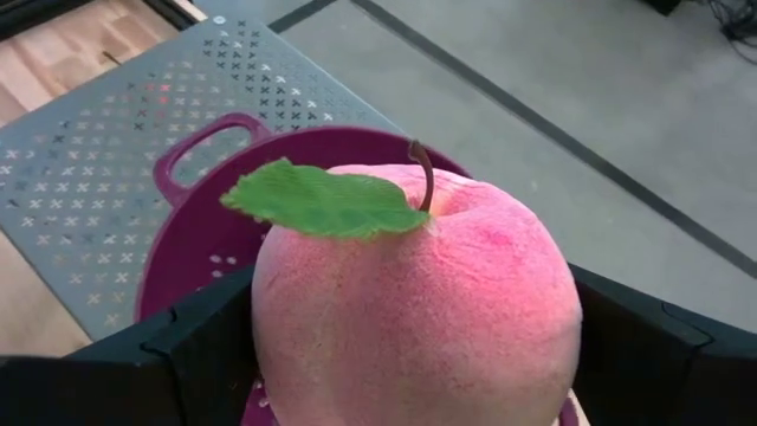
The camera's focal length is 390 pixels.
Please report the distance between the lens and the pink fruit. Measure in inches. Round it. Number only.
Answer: 3
